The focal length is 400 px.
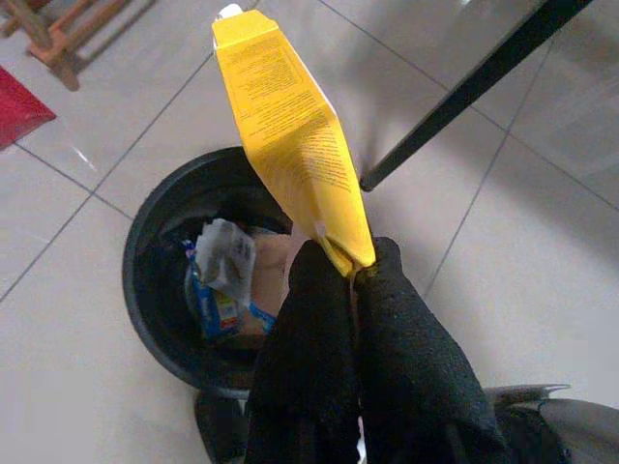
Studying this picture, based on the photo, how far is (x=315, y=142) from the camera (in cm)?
11.4

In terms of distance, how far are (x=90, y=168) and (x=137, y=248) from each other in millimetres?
315

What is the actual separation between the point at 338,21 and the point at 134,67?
0.387m

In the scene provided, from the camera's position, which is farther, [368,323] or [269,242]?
[269,242]

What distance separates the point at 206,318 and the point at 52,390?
0.793 feet

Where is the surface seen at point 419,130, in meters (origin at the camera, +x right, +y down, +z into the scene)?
(0.136, -0.130, 0.493)

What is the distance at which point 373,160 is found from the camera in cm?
71.8

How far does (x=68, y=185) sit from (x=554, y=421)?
672 mm

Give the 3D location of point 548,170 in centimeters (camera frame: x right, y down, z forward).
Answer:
(49.9, -13.1, 81.5)

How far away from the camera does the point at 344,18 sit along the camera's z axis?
758mm

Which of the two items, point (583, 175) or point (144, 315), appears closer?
point (144, 315)

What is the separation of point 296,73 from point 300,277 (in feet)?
0.349

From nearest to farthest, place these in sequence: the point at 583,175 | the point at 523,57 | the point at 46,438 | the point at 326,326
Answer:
1. the point at 326,326
2. the point at 523,57
3. the point at 46,438
4. the point at 583,175

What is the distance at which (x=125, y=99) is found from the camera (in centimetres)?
64.7

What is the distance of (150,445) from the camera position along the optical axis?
1.811 feet

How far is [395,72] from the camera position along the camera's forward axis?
29.62 inches

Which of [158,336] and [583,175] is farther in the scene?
[583,175]

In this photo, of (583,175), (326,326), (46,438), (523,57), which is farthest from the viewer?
(583,175)

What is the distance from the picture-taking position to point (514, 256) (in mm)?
747

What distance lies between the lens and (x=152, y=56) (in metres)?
0.664

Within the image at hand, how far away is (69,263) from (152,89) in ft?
1.024

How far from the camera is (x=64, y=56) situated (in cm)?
57.8

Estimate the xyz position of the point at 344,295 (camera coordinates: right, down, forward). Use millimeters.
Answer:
(6, 12, 72)
